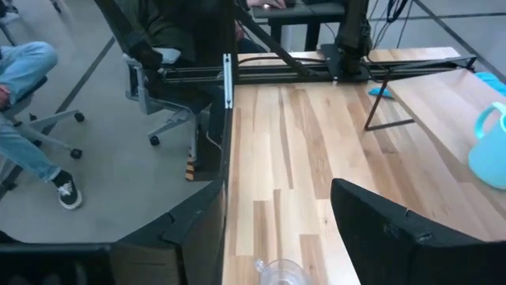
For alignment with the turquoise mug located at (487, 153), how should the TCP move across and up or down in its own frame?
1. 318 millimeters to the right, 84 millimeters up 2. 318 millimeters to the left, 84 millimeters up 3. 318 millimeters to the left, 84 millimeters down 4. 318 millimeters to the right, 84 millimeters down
4. 318 millimeters to the right, 84 millimeters down
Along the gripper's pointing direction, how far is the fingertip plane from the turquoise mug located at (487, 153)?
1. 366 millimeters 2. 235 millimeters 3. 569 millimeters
2. 235 millimeters
